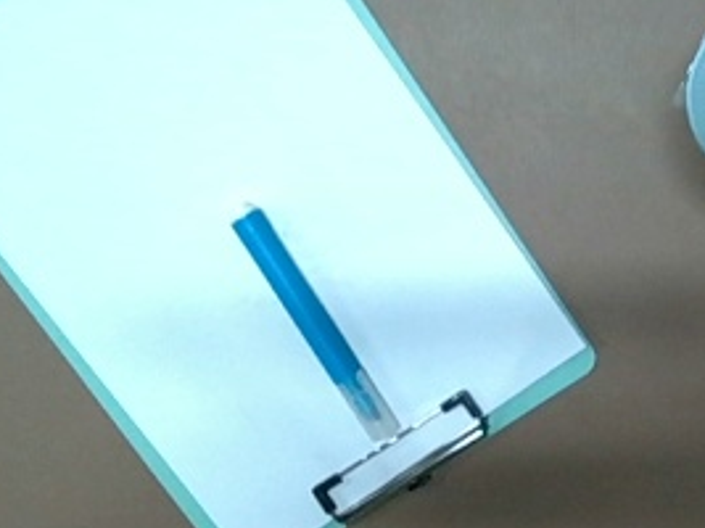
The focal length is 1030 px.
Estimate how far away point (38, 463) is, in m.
0.53
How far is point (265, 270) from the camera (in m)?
0.48
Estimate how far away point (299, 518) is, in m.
0.53
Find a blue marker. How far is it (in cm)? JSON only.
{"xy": [299, 299], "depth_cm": 48.7}
